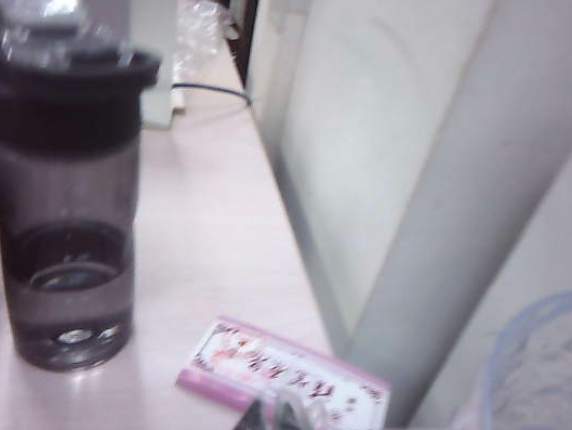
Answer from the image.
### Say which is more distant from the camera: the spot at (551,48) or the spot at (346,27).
The spot at (346,27).

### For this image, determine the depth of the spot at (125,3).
491 mm.

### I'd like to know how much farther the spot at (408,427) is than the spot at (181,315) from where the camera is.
79 mm.

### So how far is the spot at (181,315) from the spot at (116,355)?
52 mm.

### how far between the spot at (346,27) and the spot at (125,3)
218 mm.

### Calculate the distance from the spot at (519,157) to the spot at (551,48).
69 mm.

